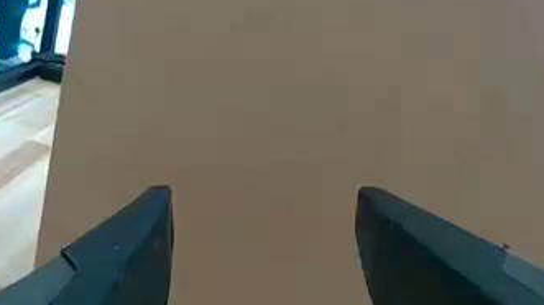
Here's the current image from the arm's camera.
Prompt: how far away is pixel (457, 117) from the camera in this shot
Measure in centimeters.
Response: 18.8 centimetres.

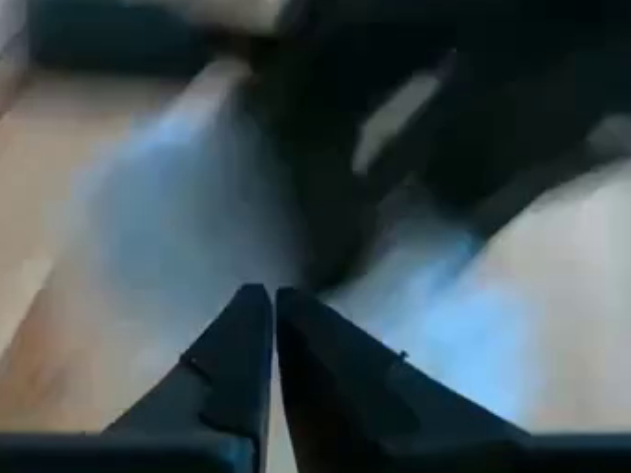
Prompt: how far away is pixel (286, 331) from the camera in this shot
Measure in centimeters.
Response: 9.0 centimetres.

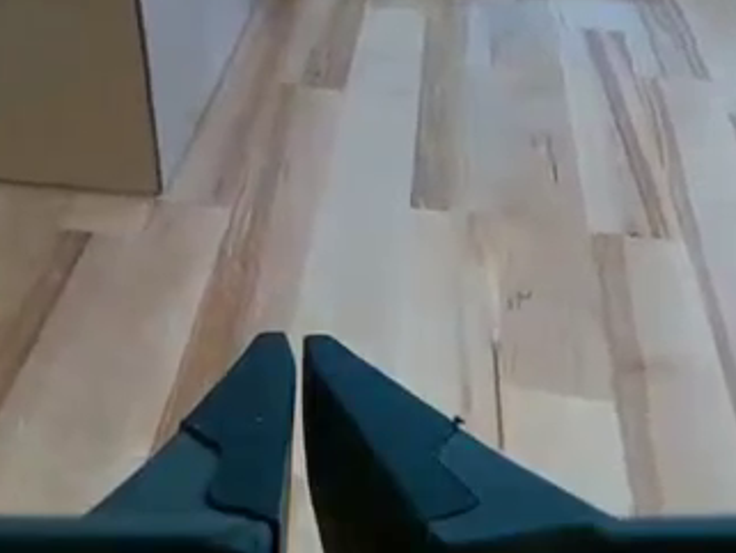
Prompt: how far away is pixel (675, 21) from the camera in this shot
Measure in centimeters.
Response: 55.2 centimetres.

